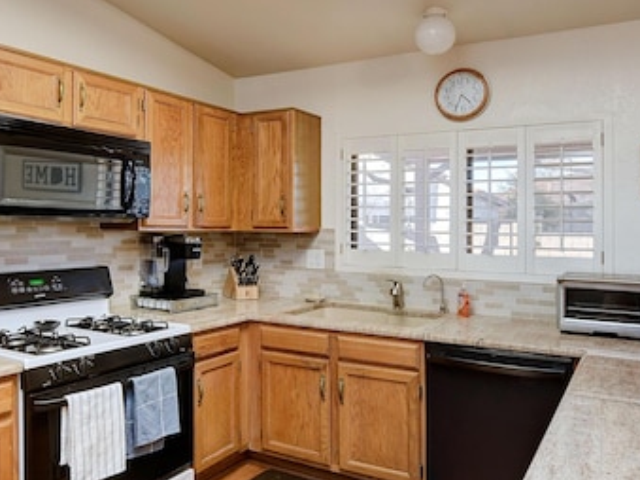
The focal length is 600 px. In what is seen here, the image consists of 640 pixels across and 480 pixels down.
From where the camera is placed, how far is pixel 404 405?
9.14 feet

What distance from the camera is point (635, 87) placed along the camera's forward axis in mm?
2901

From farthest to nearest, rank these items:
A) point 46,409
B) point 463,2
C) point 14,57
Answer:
point 463,2
point 14,57
point 46,409

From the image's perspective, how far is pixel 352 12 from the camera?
306 cm

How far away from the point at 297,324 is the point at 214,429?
68 cm

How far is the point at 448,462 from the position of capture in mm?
2651

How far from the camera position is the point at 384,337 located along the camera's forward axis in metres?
2.82

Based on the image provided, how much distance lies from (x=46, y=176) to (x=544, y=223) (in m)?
2.33

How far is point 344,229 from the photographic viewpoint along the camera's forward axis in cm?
365

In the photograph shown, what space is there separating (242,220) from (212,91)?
86 centimetres

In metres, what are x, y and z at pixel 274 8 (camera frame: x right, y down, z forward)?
(-0.23, -1.14, 3.10)

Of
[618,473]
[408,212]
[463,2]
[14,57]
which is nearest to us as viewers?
[618,473]

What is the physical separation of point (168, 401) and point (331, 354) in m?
0.85

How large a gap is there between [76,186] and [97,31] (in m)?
0.95

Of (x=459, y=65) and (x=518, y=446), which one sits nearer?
(x=518, y=446)

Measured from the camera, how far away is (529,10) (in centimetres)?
289

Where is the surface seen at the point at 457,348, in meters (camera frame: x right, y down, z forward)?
(0.61, 0.48, 2.64)

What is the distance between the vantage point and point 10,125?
230 centimetres

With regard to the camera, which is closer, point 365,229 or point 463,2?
point 463,2

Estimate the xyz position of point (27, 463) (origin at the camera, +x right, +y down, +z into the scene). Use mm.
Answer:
(-1031, 788, 2017)

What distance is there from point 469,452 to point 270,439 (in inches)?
43.1

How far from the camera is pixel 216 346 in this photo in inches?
117
